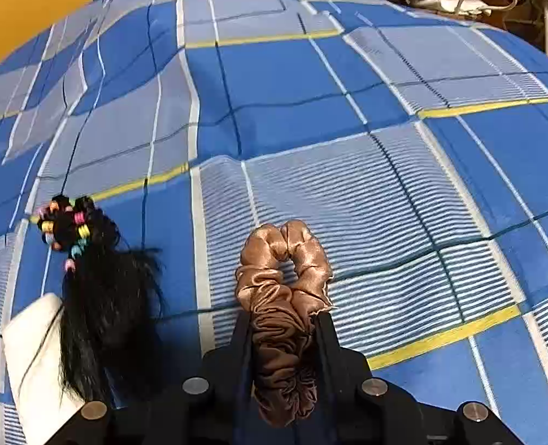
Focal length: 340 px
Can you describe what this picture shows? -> A dark gripper reaches over a blue checked cloth where a shiny brown scrunchie lies between its fingers, with a beaded bunch of black hair and a white object off to the left.
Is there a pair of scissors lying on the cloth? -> No, there are no scissors on the cloth.
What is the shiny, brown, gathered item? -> It is a satin scrunchie.
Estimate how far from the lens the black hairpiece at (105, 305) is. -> ~5.7 in
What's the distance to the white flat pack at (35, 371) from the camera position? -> ~5.4 in
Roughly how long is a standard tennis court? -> A standard tennis court is about 24 metres long.
